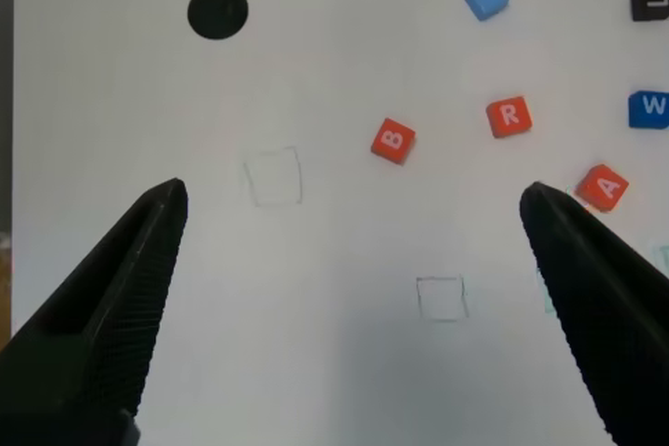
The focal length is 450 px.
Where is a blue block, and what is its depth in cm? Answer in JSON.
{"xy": [650, 104], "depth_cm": 38.7}
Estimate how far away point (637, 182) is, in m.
0.394
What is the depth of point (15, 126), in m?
0.414
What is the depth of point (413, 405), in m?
0.370
